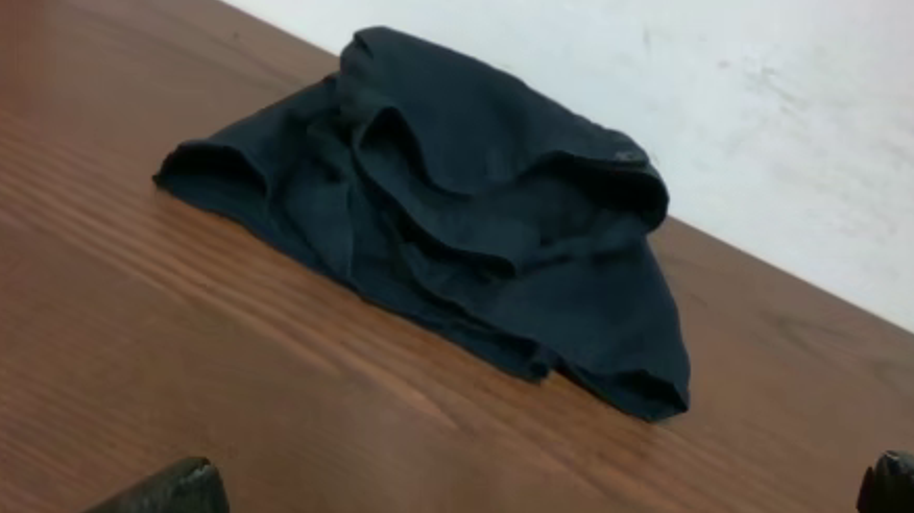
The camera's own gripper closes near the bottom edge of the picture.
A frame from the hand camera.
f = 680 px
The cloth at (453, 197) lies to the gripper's left.
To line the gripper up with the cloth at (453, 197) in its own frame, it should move 5.5 cm left and 7.7 cm down.
